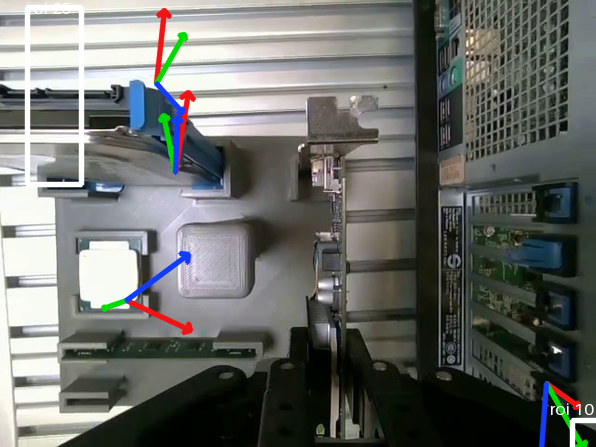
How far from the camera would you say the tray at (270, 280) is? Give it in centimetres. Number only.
28.2

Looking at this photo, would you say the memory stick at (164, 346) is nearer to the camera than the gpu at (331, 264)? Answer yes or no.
No

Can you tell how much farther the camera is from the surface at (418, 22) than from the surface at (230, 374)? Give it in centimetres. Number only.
16.2

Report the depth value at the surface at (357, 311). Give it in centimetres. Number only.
28.9

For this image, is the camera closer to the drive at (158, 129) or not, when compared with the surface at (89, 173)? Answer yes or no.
Yes

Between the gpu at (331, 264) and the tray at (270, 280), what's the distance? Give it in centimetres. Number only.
14.4

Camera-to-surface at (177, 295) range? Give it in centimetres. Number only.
27.9

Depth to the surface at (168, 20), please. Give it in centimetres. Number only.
27.8

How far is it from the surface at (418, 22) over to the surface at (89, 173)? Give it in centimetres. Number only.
24.5

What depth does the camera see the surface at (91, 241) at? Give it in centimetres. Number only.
26.5

